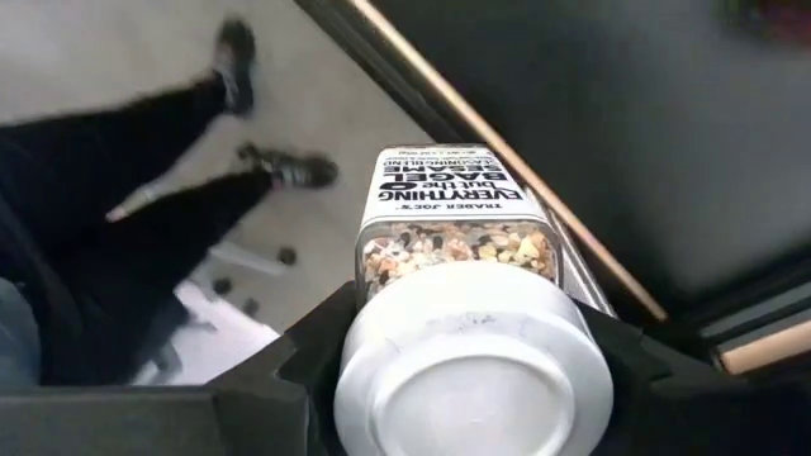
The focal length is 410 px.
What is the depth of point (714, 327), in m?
0.21
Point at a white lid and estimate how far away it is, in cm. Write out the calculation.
Location: (477, 378)
Opposite edges: (344, 359), (602, 359)
Apparent size = 602 - 344 = 258 px
Physical size ~ 4.1 cm
Depth = focal length * physical size / apparent size = 410 * 4.1 / 258 = 6.5 cm
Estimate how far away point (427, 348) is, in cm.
6.4
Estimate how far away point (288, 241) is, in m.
1.40
